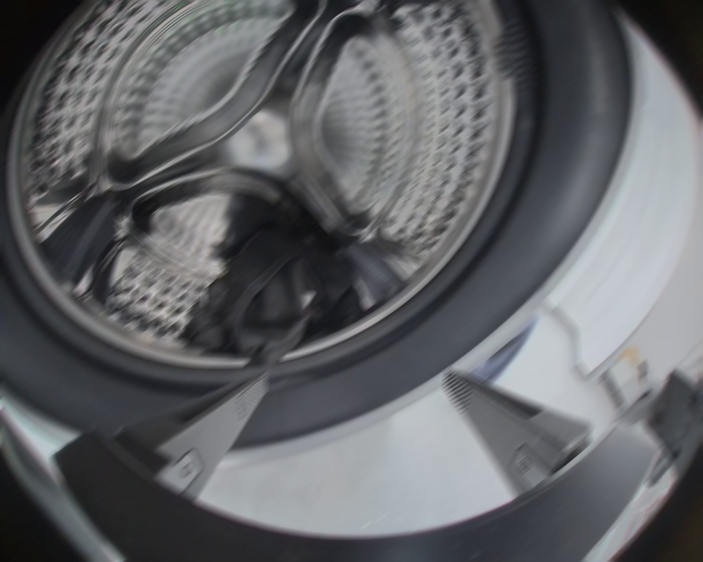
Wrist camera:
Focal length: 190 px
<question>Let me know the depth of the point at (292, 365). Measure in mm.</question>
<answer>154</answer>
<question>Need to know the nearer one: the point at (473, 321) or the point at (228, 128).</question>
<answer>point at (473, 321)</answer>
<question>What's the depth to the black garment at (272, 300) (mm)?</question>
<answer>182</answer>
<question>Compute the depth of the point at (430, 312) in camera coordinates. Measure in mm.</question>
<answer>153</answer>
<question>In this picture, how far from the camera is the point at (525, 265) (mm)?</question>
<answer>94</answer>
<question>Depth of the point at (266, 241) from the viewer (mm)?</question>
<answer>225</answer>
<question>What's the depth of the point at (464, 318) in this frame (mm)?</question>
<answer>129</answer>
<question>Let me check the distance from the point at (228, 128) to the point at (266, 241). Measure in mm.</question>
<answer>152</answer>
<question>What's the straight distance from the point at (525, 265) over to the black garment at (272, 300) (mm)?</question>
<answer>210</answer>
